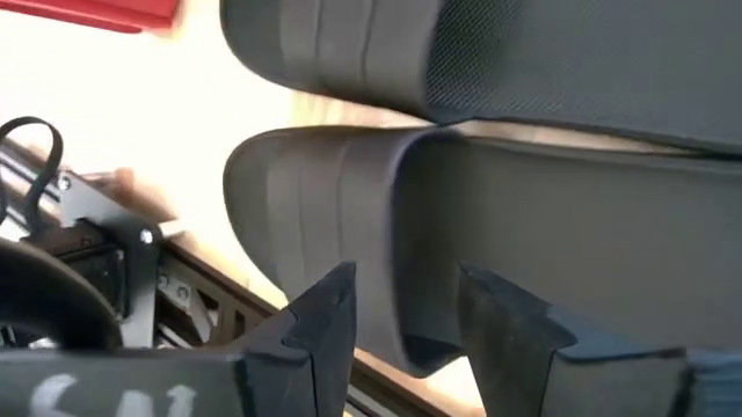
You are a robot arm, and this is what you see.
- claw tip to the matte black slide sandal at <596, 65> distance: 9.4 cm
